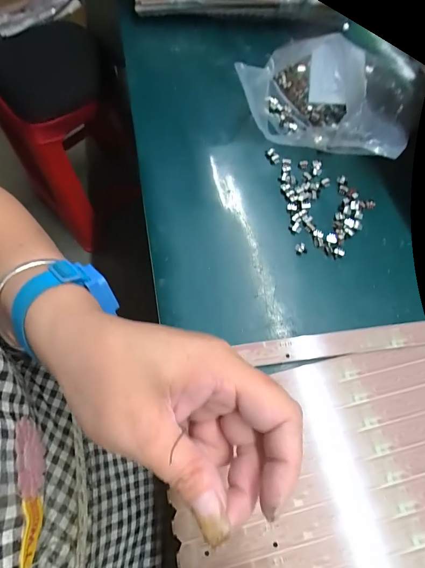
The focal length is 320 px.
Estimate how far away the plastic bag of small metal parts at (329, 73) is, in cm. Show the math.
Endpoints: (240, 83), (406, 99)
Physical size ≈ 18.2 cm
Size in the image = sqrt((406 - 240)^2 + (99 - 83)^2) = 167 px
Distance = focal length * physical size / size in the image = 320 * 18.2 / 167 = 34.9 cm
